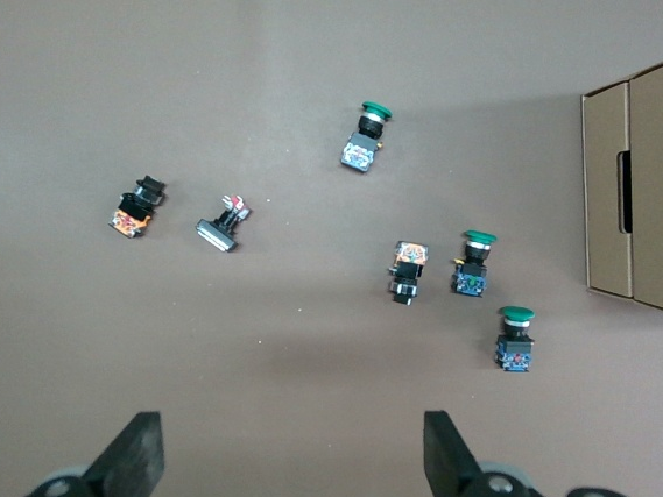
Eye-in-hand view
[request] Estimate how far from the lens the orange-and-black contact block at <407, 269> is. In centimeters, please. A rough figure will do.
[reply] 56 cm
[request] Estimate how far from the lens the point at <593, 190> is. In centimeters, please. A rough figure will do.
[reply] 55 cm
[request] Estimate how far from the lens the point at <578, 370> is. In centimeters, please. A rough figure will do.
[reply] 59 cm
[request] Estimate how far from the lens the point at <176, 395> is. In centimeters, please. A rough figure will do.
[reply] 59 cm
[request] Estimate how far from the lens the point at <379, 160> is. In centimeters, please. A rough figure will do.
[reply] 57 cm
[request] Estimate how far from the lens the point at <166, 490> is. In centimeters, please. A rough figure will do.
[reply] 60 cm
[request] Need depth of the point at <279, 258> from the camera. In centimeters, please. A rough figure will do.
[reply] 57 cm
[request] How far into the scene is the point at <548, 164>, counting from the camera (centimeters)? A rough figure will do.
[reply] 57 cm
